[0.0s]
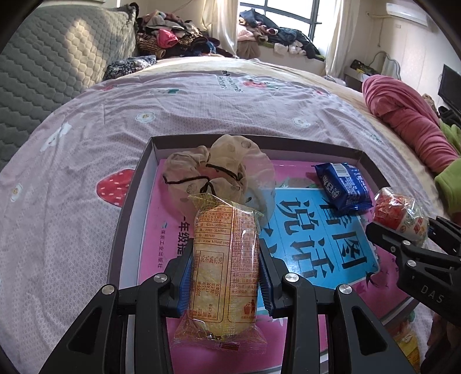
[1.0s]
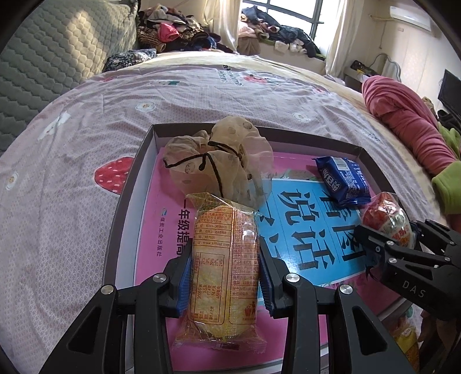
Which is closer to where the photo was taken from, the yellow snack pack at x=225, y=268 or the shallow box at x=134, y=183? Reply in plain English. It's the yellow snack pack.
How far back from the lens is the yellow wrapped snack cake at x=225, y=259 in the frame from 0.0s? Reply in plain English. Looks like 3.7 in.
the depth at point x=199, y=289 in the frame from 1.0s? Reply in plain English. It's about 3.3 in away.
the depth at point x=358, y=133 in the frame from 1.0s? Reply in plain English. Maybe 13.0 in.
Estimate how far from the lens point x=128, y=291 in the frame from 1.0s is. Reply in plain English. I'd say 2.6 in.
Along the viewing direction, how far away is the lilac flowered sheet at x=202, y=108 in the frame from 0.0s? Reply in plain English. Approximately 11.5 in.
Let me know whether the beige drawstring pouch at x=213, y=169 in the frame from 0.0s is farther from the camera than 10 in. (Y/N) N
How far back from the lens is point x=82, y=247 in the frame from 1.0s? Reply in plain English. About 4.2 in.
